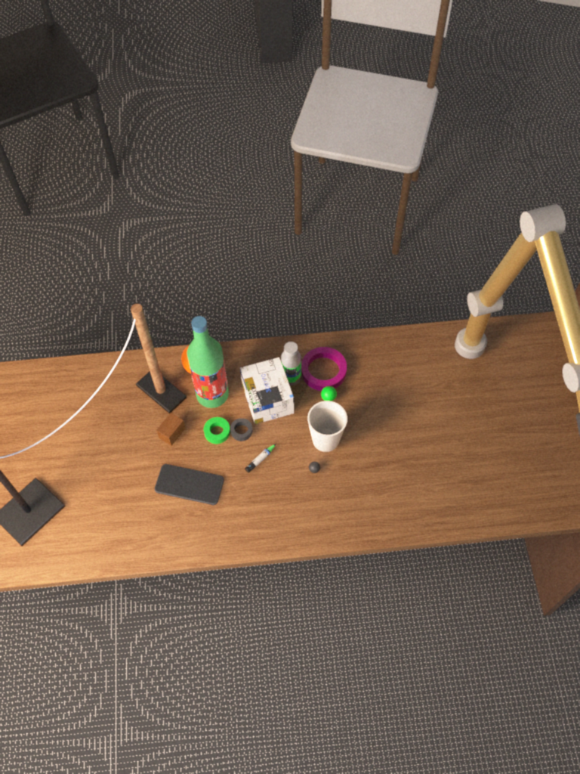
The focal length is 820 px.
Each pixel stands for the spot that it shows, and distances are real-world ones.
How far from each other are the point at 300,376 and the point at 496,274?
514 mm

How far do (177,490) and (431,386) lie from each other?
0.64m

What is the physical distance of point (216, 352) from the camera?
1.75m

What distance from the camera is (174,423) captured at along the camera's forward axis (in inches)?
72.73

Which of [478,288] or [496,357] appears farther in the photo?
[478,288]

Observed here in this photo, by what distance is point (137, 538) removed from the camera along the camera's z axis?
1762 millimetres

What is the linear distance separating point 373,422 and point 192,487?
0.44 meters

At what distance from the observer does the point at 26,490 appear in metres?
1.80

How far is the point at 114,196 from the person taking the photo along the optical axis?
326.2 centimetres

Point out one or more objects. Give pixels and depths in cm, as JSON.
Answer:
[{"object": "marker", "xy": [259, 459], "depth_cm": 183.4}, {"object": "cup", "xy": [327, 424], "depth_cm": 186.7}]

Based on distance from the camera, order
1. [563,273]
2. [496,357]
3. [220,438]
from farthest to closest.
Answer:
[496,357]
[220,438]
[563,273]

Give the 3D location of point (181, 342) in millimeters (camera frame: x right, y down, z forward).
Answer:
(-385, -157, 2925)

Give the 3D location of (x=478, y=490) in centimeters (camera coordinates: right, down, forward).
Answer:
(41.4, 22.6, 180.9)

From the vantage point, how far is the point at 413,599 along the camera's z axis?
2476mm

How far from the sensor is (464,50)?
3.66 m

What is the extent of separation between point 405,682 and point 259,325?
130.2 centimetres

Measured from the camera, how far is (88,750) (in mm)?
2280

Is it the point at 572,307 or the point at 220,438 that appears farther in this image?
the point at 220,438
